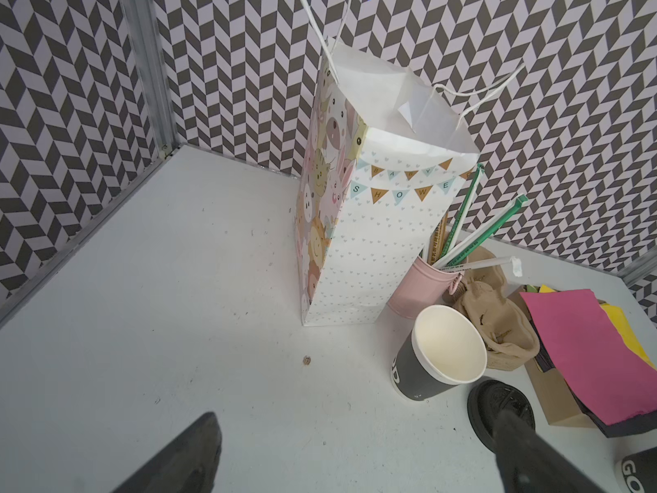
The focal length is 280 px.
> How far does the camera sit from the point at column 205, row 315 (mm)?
374 mm
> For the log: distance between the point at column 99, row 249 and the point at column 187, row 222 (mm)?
116 mm
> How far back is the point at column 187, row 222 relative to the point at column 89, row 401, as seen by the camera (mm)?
184 mm
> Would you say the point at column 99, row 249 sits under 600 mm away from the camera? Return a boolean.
True
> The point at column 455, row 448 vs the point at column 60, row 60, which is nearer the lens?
The point at column 455, row 448
